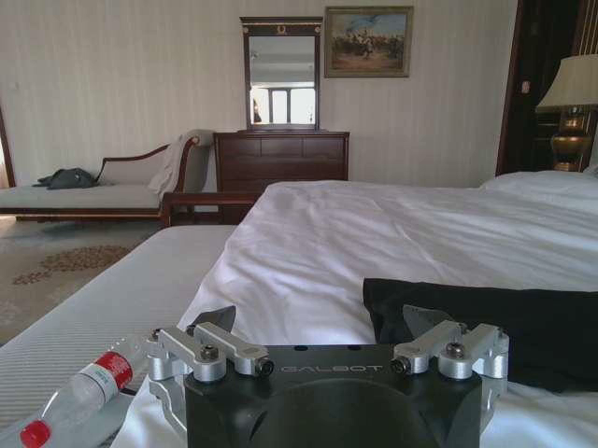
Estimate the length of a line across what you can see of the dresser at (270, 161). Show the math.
Physical size ≈ 114.2 cm
Edge pixels: (216, 161), (348, 161)
Size in pixels = 348 - 216 = 132 px
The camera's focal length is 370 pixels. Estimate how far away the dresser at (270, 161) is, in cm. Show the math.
Depth = focal length * physical size / size in pixels = 370 * 114.2 / 132 = 320.1 cm
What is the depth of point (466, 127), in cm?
360.8
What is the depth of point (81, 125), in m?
3.548
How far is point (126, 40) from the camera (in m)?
3.373
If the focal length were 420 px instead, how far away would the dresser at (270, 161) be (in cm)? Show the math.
Depth = focal length * physical size / size in pixels = 420 * 114.2 / 132 = 363.4 cm
